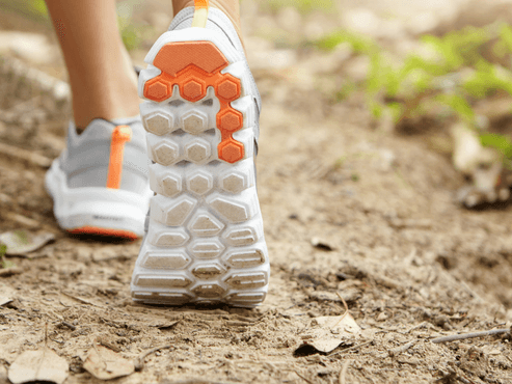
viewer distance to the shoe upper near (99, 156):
71.3 cm
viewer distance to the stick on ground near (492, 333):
56.9 cm
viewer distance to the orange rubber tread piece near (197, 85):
51.9 cm
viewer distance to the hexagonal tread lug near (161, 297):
57.9 cm
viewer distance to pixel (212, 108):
52.8 cm
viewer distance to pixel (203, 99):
52.5 cm
